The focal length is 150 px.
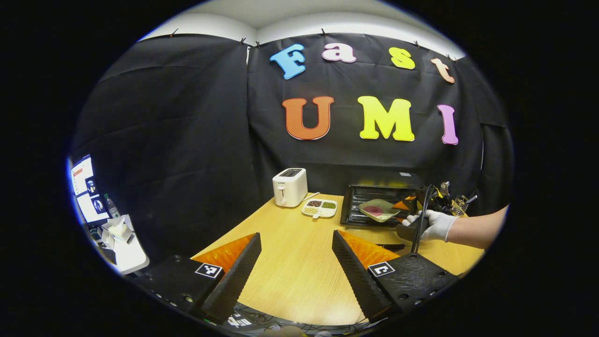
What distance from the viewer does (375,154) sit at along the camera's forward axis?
710 mm

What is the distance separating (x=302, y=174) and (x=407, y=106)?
737 mm

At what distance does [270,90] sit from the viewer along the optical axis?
2.487 ft

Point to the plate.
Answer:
(379, 209)

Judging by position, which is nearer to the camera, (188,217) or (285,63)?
(188,217)

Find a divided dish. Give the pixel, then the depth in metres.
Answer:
(320, 207), 0.626 metres

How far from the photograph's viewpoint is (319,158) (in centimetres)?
80.4

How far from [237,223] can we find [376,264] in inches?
35.63

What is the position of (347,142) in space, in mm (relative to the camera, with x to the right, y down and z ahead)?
(259, -171, 746)

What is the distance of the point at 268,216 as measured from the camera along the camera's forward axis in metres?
0.588

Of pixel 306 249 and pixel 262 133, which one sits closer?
pixel 306 249

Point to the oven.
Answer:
[374, 192]

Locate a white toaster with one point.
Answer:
(290, 186)

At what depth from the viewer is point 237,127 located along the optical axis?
2.396 feet

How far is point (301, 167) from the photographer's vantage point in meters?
0.842

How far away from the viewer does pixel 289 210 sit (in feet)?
2.065

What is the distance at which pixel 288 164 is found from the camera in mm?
860

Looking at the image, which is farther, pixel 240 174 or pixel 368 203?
pixel 240 174

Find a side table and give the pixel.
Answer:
(131, 257)

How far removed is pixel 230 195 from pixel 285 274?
59.3 centimetres

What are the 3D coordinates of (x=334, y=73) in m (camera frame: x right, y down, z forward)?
(0.207, -0.642, 0.671)

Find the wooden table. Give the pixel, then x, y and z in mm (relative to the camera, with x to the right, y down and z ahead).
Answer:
(290, 276), at (-21, 307, 296)

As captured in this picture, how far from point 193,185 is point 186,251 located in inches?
16.79
